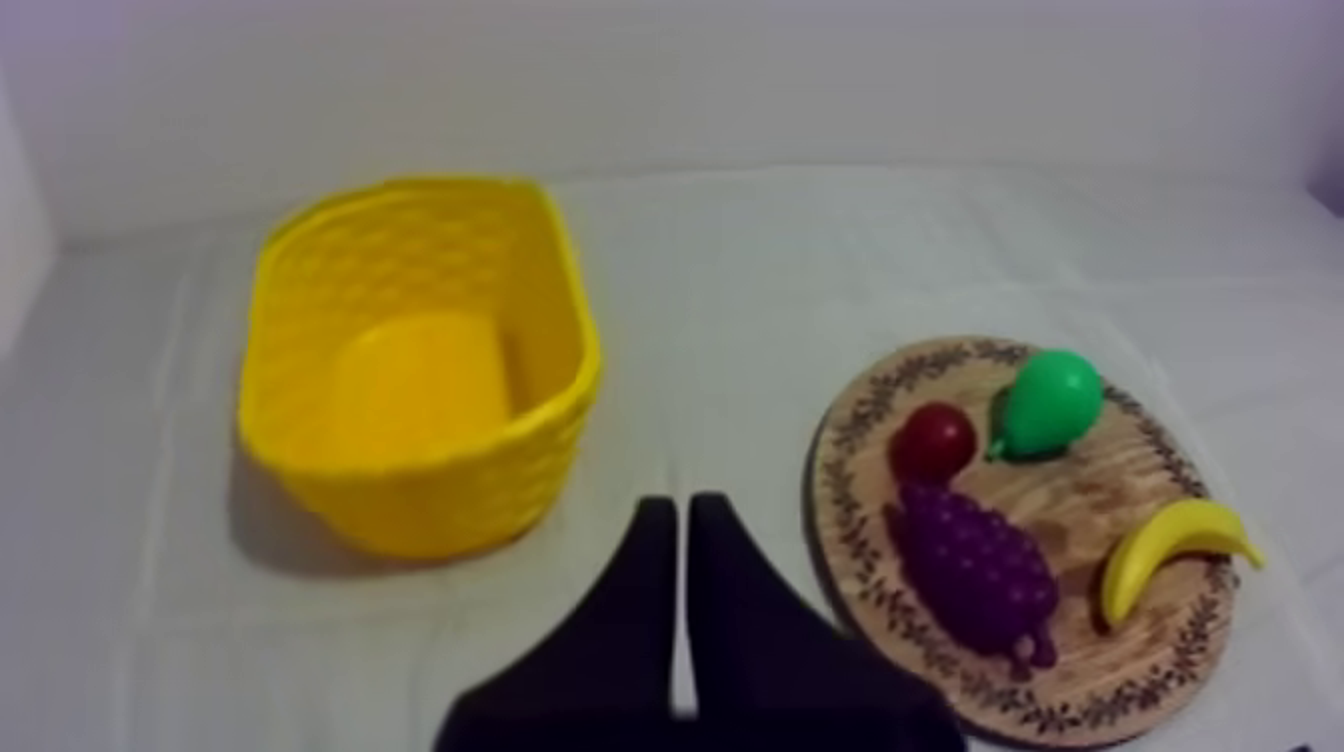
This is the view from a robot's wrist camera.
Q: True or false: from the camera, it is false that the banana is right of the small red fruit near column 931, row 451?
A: False
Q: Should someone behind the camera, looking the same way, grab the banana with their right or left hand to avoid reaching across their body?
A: Right
